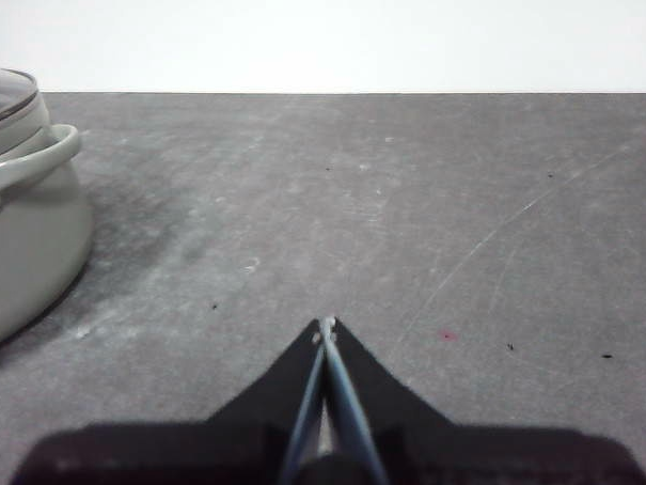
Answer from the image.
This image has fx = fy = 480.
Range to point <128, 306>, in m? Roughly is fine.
0.35 m

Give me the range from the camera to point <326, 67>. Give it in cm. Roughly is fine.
75 cm

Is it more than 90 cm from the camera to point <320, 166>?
no

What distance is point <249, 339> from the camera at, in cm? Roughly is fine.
31 cm

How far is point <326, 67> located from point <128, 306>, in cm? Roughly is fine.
54 cm

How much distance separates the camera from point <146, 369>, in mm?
292 mm

